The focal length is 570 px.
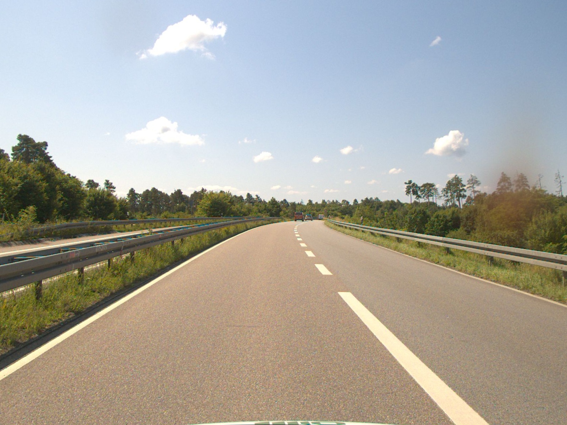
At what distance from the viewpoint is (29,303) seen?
7646 mm

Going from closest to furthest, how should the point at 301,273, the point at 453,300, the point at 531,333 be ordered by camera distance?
the point at 531,333 → the point at 453,300 → the point at 301,273

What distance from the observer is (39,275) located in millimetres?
7514

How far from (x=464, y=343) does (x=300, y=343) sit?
2.00 m

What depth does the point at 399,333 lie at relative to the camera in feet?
24.3

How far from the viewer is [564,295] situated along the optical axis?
10758mm

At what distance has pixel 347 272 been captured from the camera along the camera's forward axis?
1511cm

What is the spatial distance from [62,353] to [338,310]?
4.46 meters

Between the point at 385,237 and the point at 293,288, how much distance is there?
65.0 ft

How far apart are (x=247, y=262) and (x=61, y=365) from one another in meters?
11.7

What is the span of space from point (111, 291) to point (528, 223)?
237 ft

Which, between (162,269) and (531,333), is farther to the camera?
(162,269)

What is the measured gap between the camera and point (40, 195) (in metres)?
61.7

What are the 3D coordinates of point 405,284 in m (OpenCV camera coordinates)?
(2.74, 1.54, 12.90)

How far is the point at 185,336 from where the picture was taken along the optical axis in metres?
6.98

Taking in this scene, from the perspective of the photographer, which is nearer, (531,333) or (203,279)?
(531,333)

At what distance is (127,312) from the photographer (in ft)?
28.2

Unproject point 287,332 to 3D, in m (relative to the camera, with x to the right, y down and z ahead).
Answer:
(0.05, 1.47, 7.34)

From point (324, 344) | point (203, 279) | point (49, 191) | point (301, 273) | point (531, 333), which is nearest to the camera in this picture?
point (324, 344)

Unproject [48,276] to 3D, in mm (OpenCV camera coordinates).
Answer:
(-3291, 857, 7945)

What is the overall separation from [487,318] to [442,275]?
6.43m

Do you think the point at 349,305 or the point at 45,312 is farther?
the point at 349,305

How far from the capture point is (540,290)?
11688 millimetres
